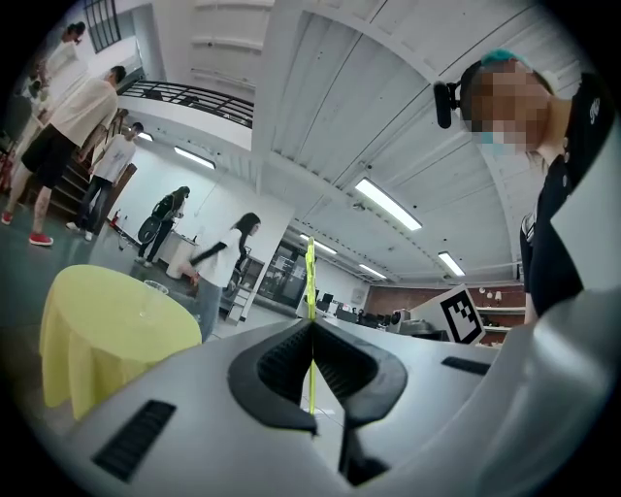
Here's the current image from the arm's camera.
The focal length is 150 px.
Q: I want to know how far the spot at pixel (186,232) is from the camera.
(A) 8.1 ft
(B) 3.8 ft
(C) 1.8 ft
A: A
Q: What's the camera depth reading for the spot at pixel (420,237)?
(A) 8.4 ft
(B) 2.3 ft
(C) 3.6 ft
(D) 5.5 ft
A: A
Q: I'd like to know the distance between the spot at pixel (269,176) and the spot at pixel (350,135).
(A) 11.4 ft
(B) 5.9 ft
A: B
Q: Depth to the spot at pixel (350,135), please.
(A) 4.8 ft
(B) 1.2 ft
(C) 2.4 ft
(D) 0.6 ft
A: A
Q: Which one is closer to the lens, the spot at pixel (194,248) or the spot at pixel (394,227), in this image?
(A) the spot at pixel (394,227)
(B) the spot at pixel (194,248)
A: B
Q: Between the spot at pixel (420,237) and the spot at pixel (194,248), how far is it?
(A) 10.0 ft
(B) 14.2 ft
(C) 20.2 ft
(D) 7.0 ft
A: B
Q: Compute the norm of the vector from the spot at pixel (284,191) to the spot at pixel (186,232).
(A) 3.6 ft
(B) 14.9 ft
(C) 7.3 ft
A: C
